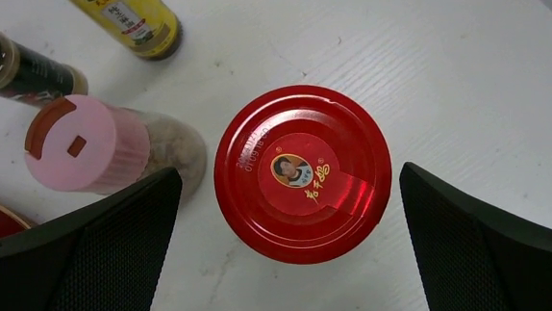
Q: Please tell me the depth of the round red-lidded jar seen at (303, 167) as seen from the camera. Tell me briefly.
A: 13.5 centimeters, roughly.
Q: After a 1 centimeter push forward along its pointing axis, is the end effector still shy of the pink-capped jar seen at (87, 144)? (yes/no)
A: yes
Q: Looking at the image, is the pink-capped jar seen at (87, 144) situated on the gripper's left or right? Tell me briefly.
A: Left, no doubt.
